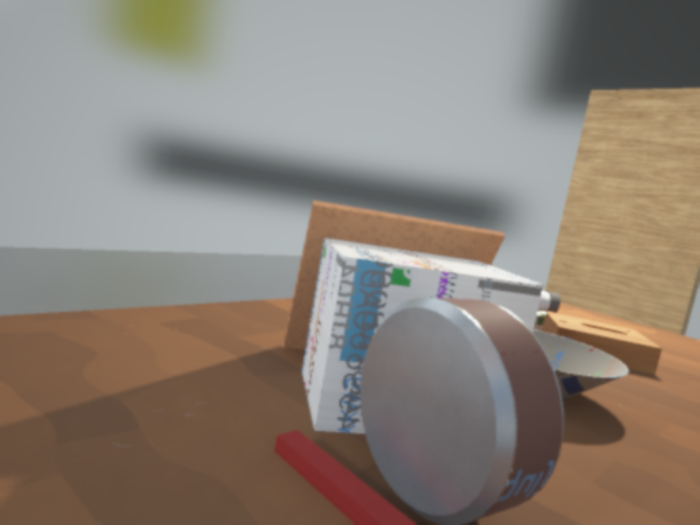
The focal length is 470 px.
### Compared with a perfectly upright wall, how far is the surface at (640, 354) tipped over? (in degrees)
0°

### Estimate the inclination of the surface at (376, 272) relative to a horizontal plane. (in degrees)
90°

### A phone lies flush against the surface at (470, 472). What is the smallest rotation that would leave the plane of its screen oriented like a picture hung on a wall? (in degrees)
0°

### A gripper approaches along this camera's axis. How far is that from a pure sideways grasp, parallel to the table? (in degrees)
8°

